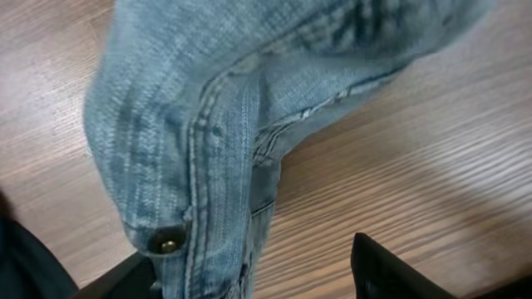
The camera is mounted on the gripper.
How far do I shift left or right to line up with the black garment at (x=36, y=278), in inches?
=> 9.0 inches left
The black garment at (x=36, y=278) - up or down from the tool axis in the wrist image?
=> down
How much does the wrist need to advance for the fingertips to be even with the black garment at (x=36, y=278), in inches?
=> 4.4 inches
